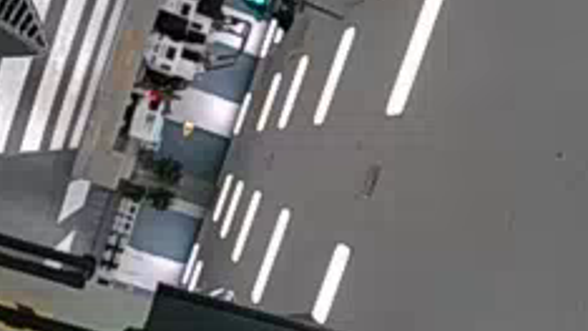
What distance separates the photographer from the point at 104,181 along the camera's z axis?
658.6cm

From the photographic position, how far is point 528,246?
98.00 inches

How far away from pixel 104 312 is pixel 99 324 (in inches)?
5.40

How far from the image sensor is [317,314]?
4613mm

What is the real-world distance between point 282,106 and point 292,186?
106.05 inches

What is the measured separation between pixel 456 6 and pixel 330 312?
8.356ft

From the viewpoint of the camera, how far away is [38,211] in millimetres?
5079

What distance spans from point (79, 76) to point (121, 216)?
667.2cm

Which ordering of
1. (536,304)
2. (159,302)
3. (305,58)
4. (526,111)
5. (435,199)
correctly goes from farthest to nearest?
(305,58) → (435,199) → (526,111) → (536,304) → (159,302)

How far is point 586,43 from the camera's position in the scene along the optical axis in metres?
2.65

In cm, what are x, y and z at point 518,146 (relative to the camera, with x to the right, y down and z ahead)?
(112.0, -8.7, 285.5)

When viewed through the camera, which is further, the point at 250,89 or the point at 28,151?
the point at 250,89

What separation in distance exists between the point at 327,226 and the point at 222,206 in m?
6.03

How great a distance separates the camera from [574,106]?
256.6 cm

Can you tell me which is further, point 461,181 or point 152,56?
point 152,56

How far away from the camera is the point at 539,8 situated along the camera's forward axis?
3162mm

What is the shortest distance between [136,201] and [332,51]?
5907 mm

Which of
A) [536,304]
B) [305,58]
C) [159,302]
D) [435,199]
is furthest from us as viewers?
[305,58]

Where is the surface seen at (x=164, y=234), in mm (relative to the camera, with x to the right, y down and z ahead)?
(-2787, 1491, 11402)

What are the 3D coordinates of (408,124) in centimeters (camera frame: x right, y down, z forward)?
(85.9, -30.7, 429.2)

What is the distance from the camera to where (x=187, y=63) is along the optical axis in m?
9.78

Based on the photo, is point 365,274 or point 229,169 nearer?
point 365,274

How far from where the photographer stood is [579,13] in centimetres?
279.2
